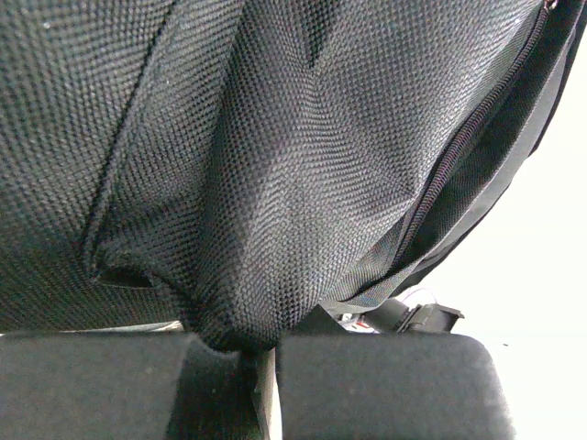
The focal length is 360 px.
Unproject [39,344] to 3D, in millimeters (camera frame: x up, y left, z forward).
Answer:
(-11, 24, 33)

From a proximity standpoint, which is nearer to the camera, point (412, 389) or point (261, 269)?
point (412, 389)

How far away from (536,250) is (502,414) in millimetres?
837

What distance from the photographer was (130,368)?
0.103 feet

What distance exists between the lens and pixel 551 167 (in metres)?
0.71

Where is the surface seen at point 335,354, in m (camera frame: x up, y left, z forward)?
(-0.012, -0.003, 0.032)

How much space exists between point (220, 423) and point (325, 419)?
0.03m

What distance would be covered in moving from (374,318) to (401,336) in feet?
1.85

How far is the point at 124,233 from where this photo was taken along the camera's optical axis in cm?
8.8

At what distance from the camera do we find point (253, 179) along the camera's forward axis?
3.35 inches

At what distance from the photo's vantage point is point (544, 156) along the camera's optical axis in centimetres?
71.3

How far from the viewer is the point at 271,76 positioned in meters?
0.09

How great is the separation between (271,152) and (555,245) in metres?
0.81

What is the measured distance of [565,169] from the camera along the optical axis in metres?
0.69

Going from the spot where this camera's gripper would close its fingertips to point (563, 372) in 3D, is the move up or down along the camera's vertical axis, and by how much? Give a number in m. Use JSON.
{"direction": "down", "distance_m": 0.273}

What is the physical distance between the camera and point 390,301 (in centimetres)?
58.1

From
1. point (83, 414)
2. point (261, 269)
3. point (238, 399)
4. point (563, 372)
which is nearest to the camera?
point (83, 414)

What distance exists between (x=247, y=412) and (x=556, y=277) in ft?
2.73

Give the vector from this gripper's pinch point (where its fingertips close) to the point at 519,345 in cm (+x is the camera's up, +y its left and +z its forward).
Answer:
(-23.1, -46.9, 58.8)

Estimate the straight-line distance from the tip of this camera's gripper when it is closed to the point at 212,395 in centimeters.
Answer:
10.2

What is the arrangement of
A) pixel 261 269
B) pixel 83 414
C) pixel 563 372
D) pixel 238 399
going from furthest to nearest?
pixel 563 372 > pixel 261 269 > pixel 238 399 > pixel 83 414

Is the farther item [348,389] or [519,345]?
[519,345]

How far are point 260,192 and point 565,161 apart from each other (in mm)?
819

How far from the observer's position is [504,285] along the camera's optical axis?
29.62 inches

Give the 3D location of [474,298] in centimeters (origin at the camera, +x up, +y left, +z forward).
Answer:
(-16.2, -39.1, 78.4)

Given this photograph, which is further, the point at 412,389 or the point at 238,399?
the point at 238,399

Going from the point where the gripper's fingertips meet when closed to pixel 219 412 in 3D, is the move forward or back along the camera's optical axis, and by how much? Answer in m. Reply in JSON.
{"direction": "back", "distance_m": 0.098}
